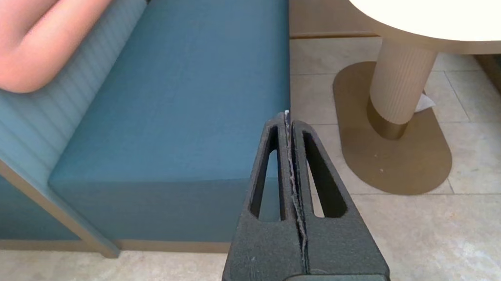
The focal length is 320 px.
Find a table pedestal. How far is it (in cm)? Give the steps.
Location: (394, 145)
Edges: (381, 48), (402, 194)
Size in the image = sqrt((402 - 381)**2 + (194 - 48)**2) = 148 px
True size ~ 48.1 cm
Distance from the camera = focal length * true size / size in the image = 320 * 48.1 / 148 = 104.0 cm
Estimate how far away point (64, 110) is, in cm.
70.2
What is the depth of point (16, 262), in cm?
97.3
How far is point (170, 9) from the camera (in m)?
1.067
